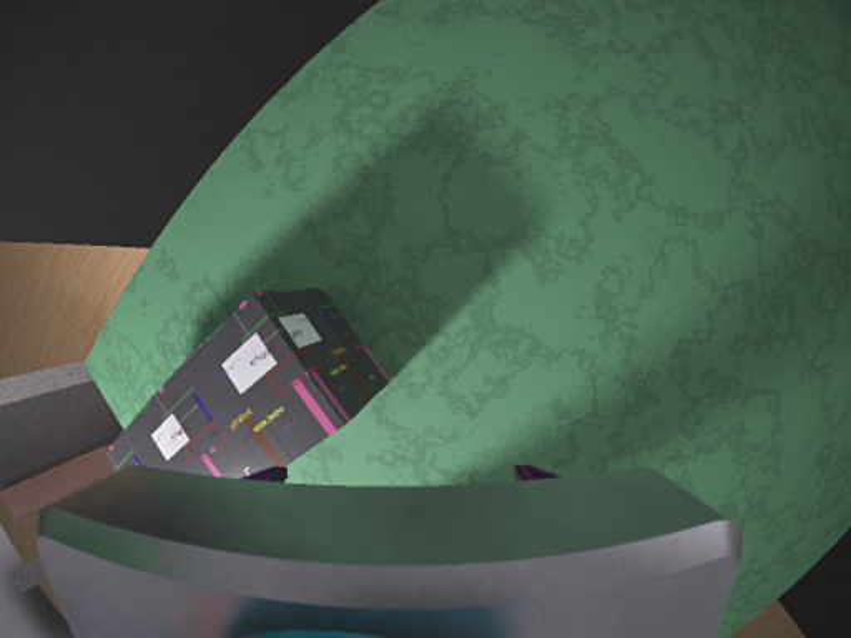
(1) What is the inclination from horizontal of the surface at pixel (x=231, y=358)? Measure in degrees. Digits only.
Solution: 0
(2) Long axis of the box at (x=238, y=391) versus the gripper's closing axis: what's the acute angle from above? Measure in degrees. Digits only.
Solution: 36
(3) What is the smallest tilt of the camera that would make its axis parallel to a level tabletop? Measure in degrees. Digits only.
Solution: 79
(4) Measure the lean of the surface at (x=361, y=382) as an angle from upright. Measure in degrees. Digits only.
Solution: 0
